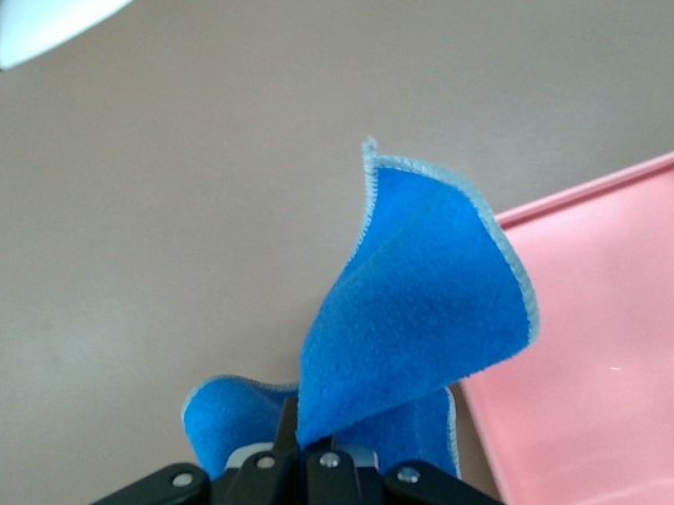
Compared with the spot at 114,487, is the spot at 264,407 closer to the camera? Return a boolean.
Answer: true
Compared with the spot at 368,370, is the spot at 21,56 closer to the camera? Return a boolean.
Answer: false
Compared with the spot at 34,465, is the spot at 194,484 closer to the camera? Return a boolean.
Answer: true
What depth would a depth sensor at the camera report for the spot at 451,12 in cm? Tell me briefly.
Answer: Close to 42.4 cm.
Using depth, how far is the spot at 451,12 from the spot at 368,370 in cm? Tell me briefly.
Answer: roughly 39.6 cm
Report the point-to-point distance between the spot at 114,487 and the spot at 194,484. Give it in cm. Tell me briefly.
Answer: About 49.4 cm, straight-line.
